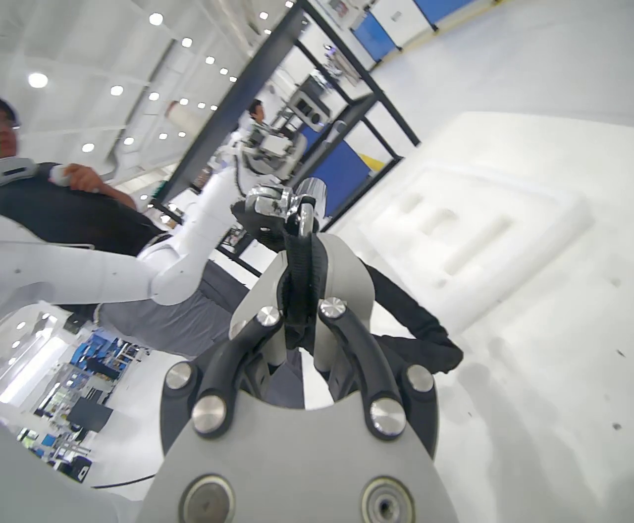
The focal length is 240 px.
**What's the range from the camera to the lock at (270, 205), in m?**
0.128 m from the camera.

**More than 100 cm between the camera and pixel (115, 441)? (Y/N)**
Y

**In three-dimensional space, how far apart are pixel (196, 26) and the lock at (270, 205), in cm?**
Looks like 637.3 cm.

